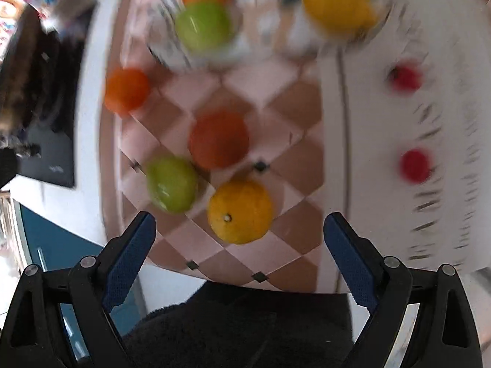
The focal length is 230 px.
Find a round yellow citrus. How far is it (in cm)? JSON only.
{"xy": [240, 211], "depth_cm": 17.1}
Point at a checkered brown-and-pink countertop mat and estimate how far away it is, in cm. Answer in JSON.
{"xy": [292, 108], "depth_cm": 21.0}
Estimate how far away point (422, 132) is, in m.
0.164
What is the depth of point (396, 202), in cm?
17.3
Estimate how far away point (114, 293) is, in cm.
6.1
